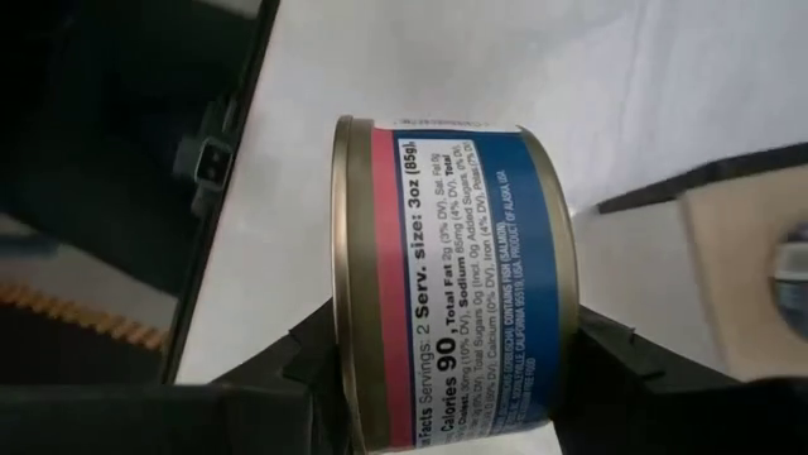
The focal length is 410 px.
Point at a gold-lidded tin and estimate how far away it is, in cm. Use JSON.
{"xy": [452, 248], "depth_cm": 7.5}
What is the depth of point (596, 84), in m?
0.391
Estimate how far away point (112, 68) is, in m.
0.648
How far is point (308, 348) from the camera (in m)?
0.070
